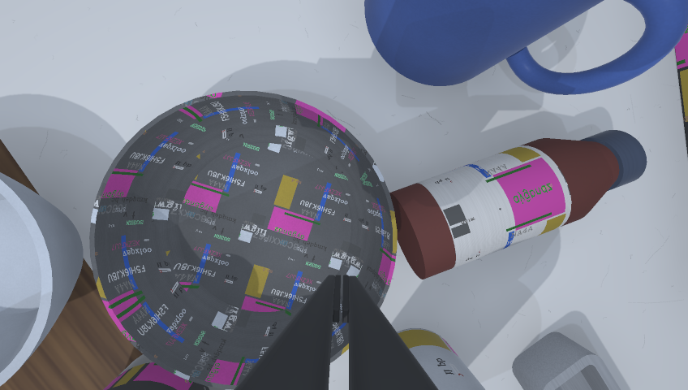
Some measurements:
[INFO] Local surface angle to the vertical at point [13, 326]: 29°
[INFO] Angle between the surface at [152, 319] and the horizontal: 82°
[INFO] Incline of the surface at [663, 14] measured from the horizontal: 65°
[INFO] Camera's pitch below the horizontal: 85°
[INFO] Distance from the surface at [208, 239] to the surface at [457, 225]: 129 mm
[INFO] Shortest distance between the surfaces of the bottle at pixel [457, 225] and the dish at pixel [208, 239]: 5 mm
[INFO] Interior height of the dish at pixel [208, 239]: 42 mm
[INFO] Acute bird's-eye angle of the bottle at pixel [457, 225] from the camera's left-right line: 19°
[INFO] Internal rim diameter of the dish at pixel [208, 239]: 123 mm
